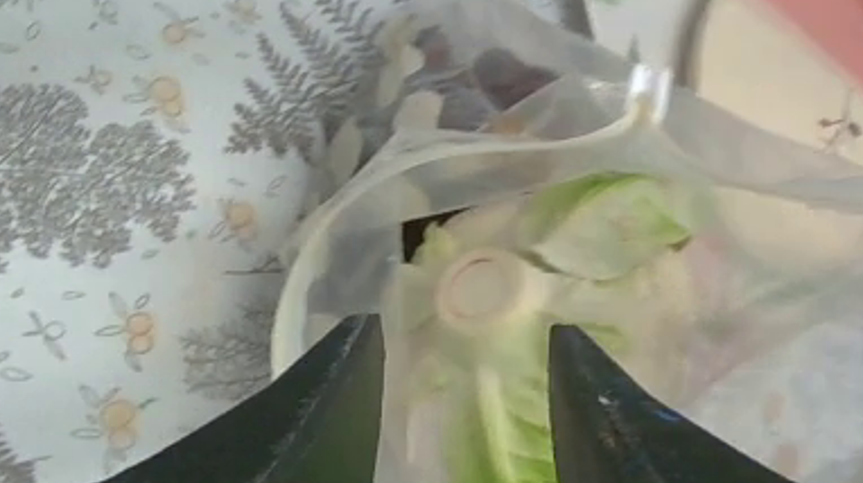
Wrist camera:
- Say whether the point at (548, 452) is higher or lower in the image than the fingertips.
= lower
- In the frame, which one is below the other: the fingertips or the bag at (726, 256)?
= the fingertips
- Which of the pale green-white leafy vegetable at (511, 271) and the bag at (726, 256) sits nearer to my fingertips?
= pale green-white leafy vegetable
